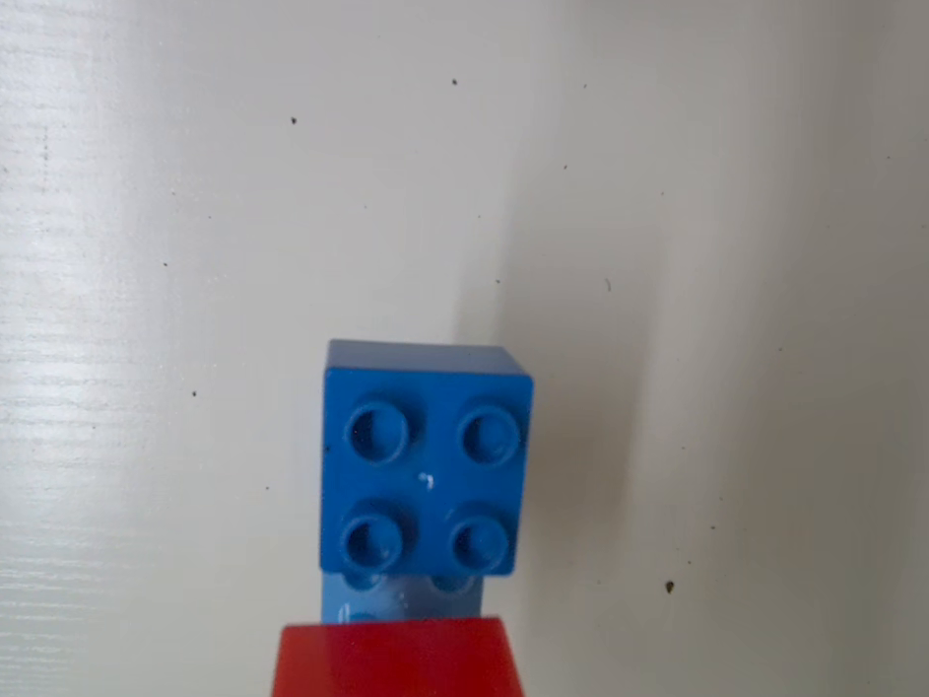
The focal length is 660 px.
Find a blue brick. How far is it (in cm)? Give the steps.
Pixel: (428, 408)
Endpoints: (322, 456), (524, 464)
Size in the image = √((524 − 322)² + (464 − 456)²) = 202 px
Real size ≈ 3.0 cm
Distance from the camera = focal length × real size / size in the image = 660 × 3.0 / 202 = 9.8 cm
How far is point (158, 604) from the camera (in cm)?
21.6
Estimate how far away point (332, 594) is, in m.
0.10
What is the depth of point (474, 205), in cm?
18.9
